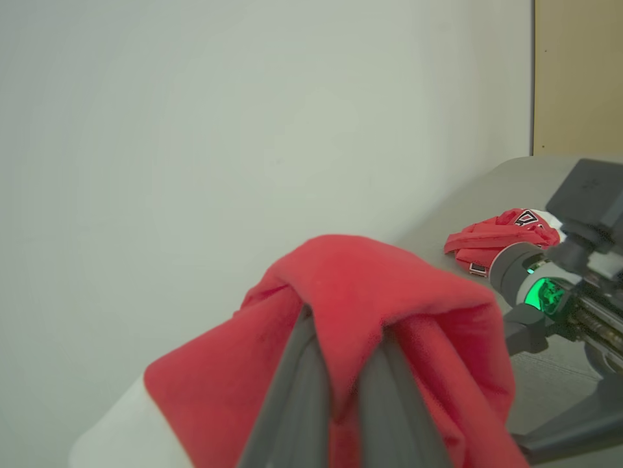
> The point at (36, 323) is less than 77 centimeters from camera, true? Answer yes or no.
Yes
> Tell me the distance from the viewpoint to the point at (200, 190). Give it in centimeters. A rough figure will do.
52
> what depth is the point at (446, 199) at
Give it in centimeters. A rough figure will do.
100
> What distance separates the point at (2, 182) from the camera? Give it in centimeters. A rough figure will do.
37
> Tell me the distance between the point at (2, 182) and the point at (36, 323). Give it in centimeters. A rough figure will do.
18
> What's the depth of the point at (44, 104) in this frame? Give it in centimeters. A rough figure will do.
37
